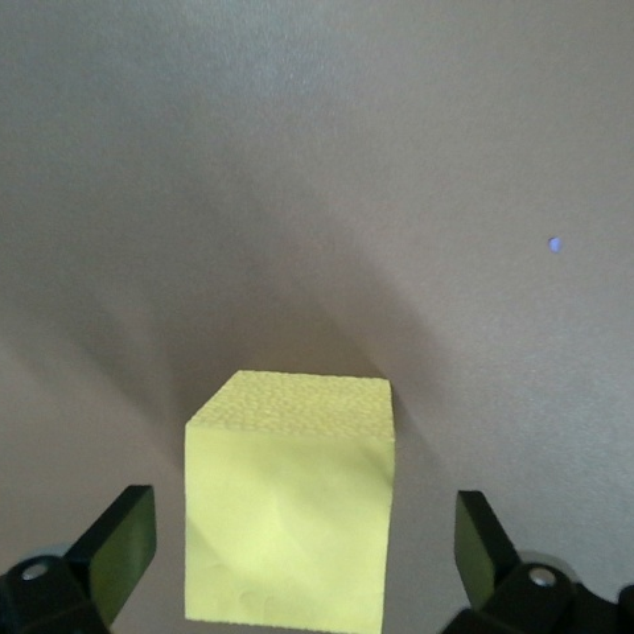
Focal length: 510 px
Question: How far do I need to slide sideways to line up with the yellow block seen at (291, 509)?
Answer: left 0.3 centimetres

